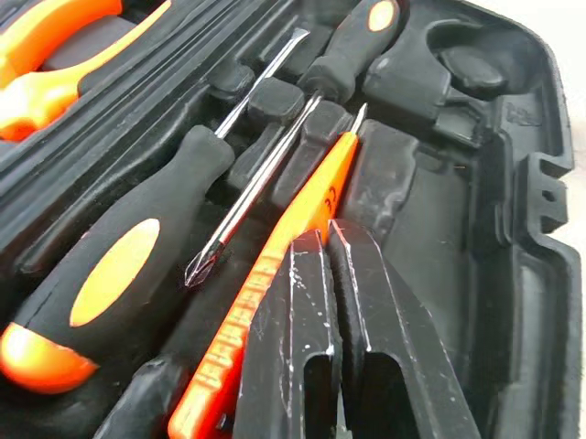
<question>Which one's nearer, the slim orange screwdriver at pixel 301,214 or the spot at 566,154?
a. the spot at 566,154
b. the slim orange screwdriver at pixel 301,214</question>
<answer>b. the slim orange screwdriver at pixel 301,214</answer>
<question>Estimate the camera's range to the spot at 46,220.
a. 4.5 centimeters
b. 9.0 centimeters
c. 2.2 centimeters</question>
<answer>b. 9.0 centimeters</answer>
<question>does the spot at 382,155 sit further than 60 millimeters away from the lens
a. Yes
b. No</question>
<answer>a. Yes</answer>
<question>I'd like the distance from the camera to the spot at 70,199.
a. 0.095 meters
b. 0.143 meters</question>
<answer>a. 0.095 meters</answer>
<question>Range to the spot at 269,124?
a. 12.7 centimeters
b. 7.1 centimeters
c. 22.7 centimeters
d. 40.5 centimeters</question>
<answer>a. 12.7 centimeters</answer>
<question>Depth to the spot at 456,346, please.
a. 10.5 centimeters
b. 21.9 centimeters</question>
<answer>a. 10.5 centimeters</answer>
